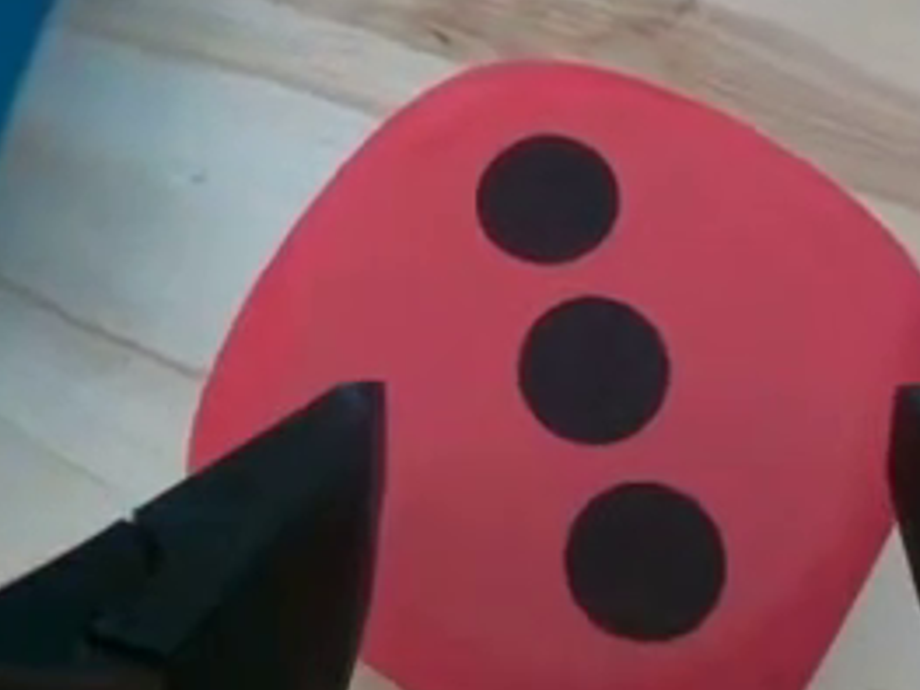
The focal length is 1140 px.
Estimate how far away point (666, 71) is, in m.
0.234
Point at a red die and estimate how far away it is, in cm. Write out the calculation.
Pixel: (638, 316)
Endpoints: (301, 223), (854, 592)
Size in pixels = √((854 - 301)² + (592 - 223)²) = 665 px
Physical size ≈ 7.5 cm
Distance = focal length × physical size / size in pixels = 1140 × 7.5 / 665 = 12.9 cm
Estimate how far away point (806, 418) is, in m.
0.123
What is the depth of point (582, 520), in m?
0.120
